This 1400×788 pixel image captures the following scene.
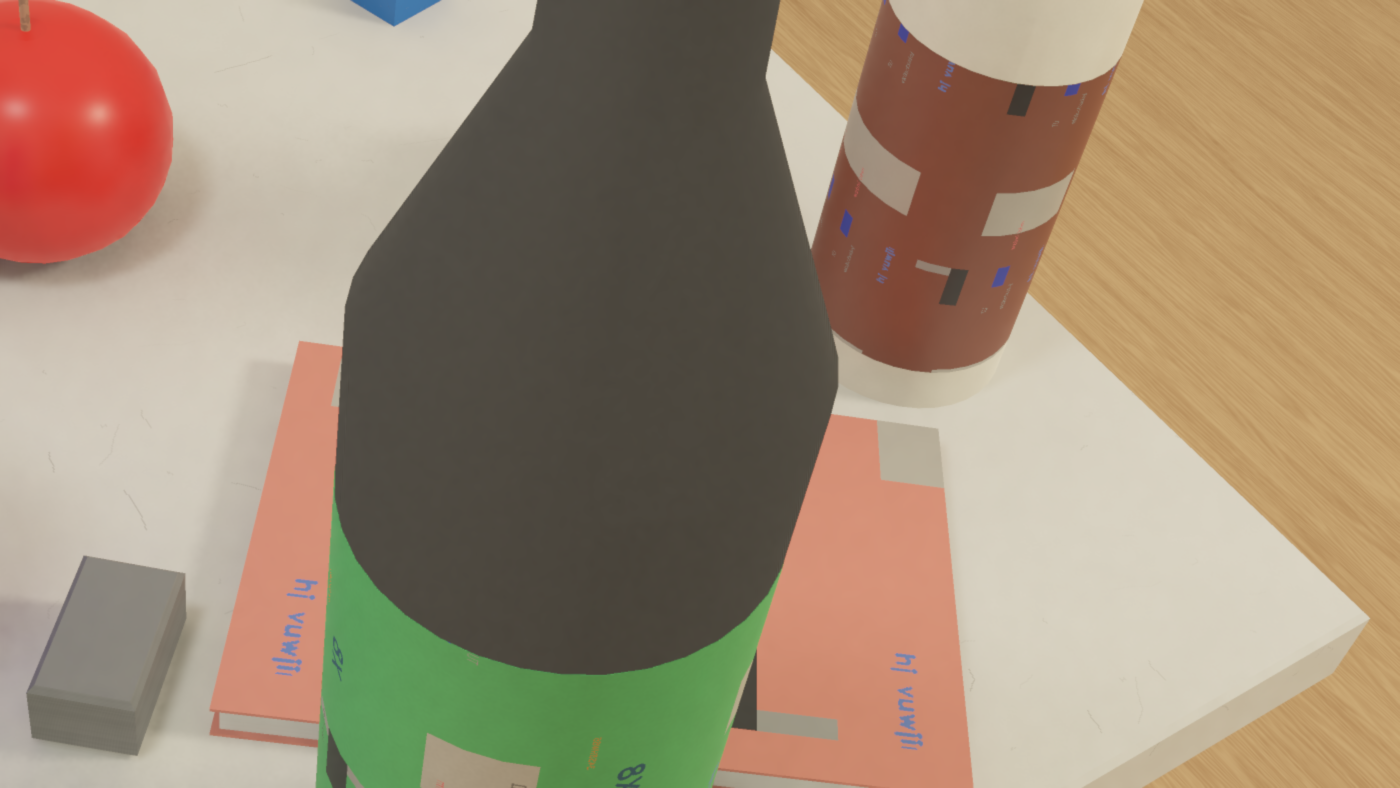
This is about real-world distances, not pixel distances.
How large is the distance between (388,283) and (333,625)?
0.075 m

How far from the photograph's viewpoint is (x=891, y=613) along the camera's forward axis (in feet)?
1.618

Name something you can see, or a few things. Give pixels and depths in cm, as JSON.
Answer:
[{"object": "block", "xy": [107, 656], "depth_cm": 43.1}]

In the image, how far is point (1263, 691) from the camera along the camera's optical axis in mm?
524

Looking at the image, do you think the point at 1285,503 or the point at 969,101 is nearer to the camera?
the point at 969,101

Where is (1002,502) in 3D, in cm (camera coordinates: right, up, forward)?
(8.6, -3.1, 54.3)

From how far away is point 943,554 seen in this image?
51.1cm

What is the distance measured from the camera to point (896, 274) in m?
0.531

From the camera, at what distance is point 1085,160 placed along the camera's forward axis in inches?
76.89

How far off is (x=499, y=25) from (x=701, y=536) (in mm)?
423

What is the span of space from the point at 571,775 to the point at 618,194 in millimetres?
108

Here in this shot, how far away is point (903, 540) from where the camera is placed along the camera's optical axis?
51.2 cm

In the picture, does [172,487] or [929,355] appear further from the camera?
[929,355]

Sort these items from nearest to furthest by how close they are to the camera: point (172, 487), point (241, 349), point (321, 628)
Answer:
point (321, 628), point (172, 487), point (241, 349)

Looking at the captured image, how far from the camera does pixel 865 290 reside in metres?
0.541

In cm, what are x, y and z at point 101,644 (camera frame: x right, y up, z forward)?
(-13.6, -5.7, 43.3)

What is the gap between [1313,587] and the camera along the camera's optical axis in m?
0.541

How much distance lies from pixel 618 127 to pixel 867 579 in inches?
10.78
